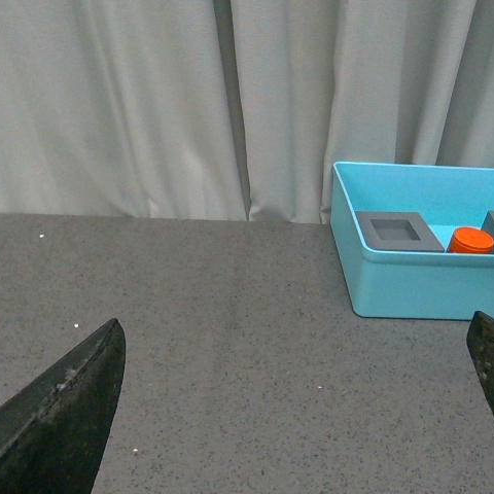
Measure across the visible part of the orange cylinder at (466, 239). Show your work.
Actual size ≈ 5.0 cm
Endpoints: (450, 239), (493, 241)
Size in the image = √((493 - 450)² + (241 - 239)²) = 43 px
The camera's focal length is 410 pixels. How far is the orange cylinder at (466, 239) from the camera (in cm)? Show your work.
Distance = focal length · actual size / size in the image = 410 · 5.0 / 43 = 47.7 cm
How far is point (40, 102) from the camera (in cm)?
57.0
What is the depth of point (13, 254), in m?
0.580
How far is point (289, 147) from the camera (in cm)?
60.3
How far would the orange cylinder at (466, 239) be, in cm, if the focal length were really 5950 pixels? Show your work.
Distance = focal length · actual size / size in the image = 5950 · 5.0 / 43 = 691.9 cm
